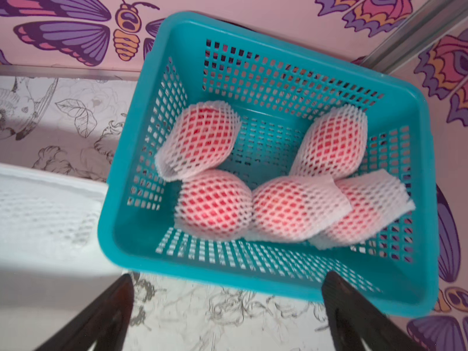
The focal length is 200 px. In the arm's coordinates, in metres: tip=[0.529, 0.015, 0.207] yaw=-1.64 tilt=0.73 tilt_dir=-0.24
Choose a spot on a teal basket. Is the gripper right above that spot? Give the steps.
Teal basket: at (210, 60)
Where the gripper would land: (211, 253)
Offset right in the picture ≈ -0.009 m
Offset up in the picture ≈ 0.224 m
Picture right, in the arm's axes = (cos(yaw), sin(yaw)) = (cos(-1.64), sin(-1.64)) = (-0.069, -0.998)
Picture up, in the arm's axes = (-sin(yaw), cos(yaw)) = (0.998, -0.069)
Move = offset right × picture right + offset up × picture up = -0.009 × (-0.069, -0.998) + 0.224 × (0.998, -0.069) = (0.224, -0.006) m
New position = tip + move = (0.529, 0.015) + (0.224, -0.006) = (0.753, 0.009) m
Distance to move = √(0.224² + (-0.006)²) = 0.224 m
Lined up (within 0.02 m)? 0.224 ≥ 0.02, so no
